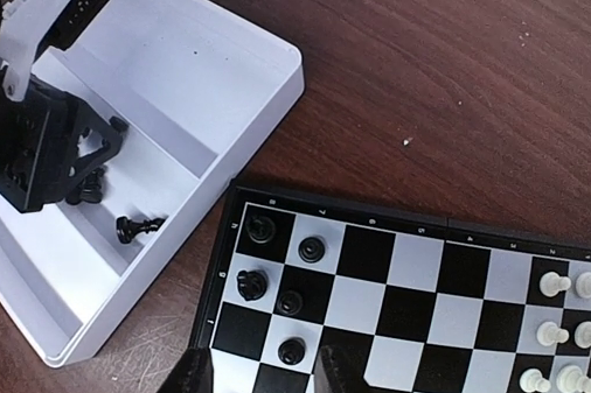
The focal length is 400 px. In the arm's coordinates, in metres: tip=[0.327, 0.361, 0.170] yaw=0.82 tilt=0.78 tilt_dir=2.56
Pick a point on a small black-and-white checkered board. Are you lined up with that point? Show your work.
Small black-and-white checkered board: pixel (433, 304)
Going straight down, the gripper lands at: (301, 327)
Gap right in the image ≈ 0.081 m
Gap up in the image ≈ 0.007 m
Image right, in the arm's axes = (cos(yaw), sin(yaw)) = (cos(0.82), sin(0.82)) = (0.682, 0.731)
Image up, in the arm's axes = (-sin(yaw), cos(yaw)) = (-0.731, 0.682)
Move = gap right · image right + gap up · image up = 0.081 · (0.682, 0.731) + 0.007 · (-0.731, 0.682) = (0.050, 0.064) m
New position = tip + move = (0.327, 0.361) + (0.050, 0.064) = (0.377, 0.425) m
Distance to move = √(0.050² + 0.064²) = 0.081 m
Lined up (within 0.02 m)? 0.081 ≥ 0.02, so no
